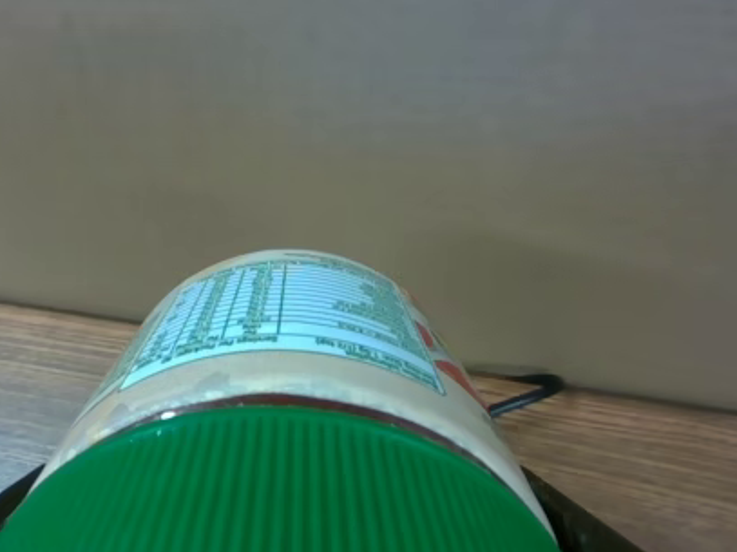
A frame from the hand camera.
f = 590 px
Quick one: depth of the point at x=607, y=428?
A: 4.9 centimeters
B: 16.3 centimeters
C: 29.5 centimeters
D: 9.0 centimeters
C
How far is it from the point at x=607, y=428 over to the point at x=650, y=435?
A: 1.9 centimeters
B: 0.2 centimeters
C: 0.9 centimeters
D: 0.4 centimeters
A
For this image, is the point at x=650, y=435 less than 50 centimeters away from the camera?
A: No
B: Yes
B
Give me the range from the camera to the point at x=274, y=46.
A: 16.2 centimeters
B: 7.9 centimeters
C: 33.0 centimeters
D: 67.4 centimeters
A
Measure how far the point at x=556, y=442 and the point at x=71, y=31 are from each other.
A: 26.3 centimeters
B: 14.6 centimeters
A
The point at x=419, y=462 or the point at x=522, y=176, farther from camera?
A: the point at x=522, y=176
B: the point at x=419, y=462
A
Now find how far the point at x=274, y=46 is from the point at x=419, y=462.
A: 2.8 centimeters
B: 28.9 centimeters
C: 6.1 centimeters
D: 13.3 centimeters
D
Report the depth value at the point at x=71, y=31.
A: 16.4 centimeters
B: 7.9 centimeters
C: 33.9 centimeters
A
